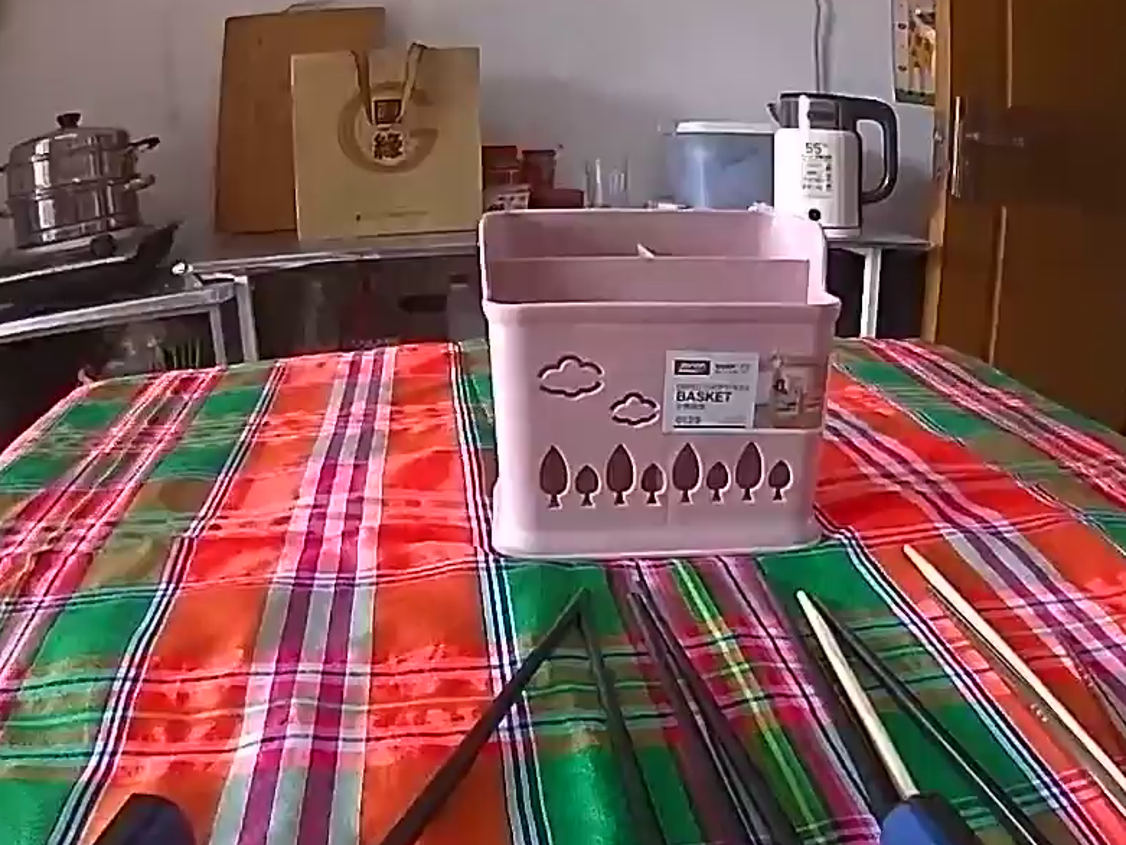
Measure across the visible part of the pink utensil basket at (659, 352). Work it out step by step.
Real span ~ 13.8 cm
Opposite edges: (494, 384), (827, 382)
Apparent span = sqrt((827 - 494)**2 + (384 - 382)**2) = 333 px
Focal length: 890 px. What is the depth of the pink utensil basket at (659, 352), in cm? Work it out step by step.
Depth = focal length * real span / apparent span = 890 * 13.8 / 333 = 36.9 cm
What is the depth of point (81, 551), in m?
0.39
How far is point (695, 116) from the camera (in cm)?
160.5
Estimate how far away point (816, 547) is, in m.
0.38
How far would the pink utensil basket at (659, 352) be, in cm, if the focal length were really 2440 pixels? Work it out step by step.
Depth = focal length * real span / apparent span = 2440 * 13.8 / 333 = 101.1 cm
